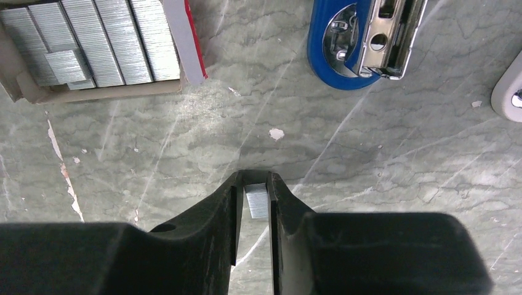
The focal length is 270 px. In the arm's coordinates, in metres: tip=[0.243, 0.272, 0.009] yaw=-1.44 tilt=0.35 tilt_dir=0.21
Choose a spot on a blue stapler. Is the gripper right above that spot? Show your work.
Blue stapler: at (363, 30)
Going straight down, the gripper lands at: (255, 176)
Error right in the picture ≈ 0.041 m
Error up in the picture ≈ 0.079 m
Picture right, in the arm's axes = (cos(yaw), sin(yaw)) = (cos(-1.44), sin(-1.44)) = (0.130, -0.991)
Picture up, in the arm's axes = (-sin(yaw), cos(yaw)) = (0.991, 0.130)
Move = error right × picture right + error up × picture up = 0.041 × (0.130, -0.991) + 0.079 × (0.991, 0.130) = (0.084, -0.030) m
New position = tip + move = (0.243, 0.272) + (0.084, -0.030) = (0.327, 0.242) m
Distance to move = √(0.084² + (-0.030)²) = 0.089 m
Lined up (within 0.02 m)? 0.089 ≥ 0.02, so no
